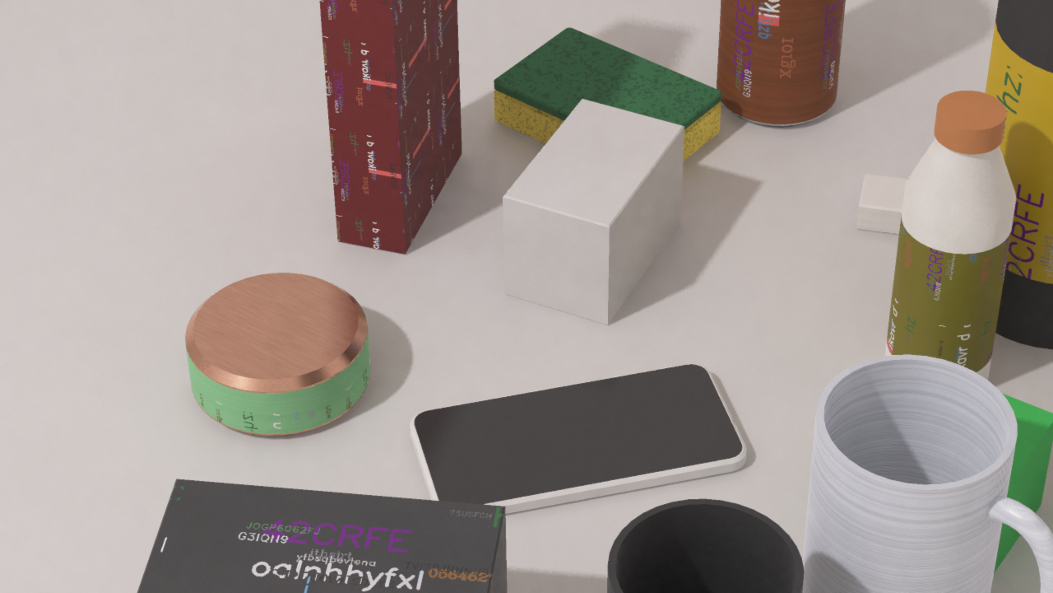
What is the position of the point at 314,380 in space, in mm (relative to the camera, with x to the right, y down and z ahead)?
(-96, 38, 1071)

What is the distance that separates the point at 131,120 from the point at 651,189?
0.31 m

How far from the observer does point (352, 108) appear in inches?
44.97

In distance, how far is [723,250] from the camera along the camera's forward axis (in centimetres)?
119.3

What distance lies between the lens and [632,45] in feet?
4.39

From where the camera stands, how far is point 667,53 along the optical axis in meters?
1.33

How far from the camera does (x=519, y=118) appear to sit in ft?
4.15

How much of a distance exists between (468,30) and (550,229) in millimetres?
258

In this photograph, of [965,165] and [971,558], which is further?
[965,165]

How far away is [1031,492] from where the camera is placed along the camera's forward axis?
40.35 inches

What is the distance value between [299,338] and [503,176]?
19.8cm

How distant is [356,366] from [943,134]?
0.942ft

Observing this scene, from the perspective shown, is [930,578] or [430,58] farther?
[430,58]

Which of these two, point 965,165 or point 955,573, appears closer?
point 955,573

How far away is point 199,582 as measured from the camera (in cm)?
91.9

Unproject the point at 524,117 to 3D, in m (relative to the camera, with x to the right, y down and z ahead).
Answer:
(-0.001, -0.096, 1.261)

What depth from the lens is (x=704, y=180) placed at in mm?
1238
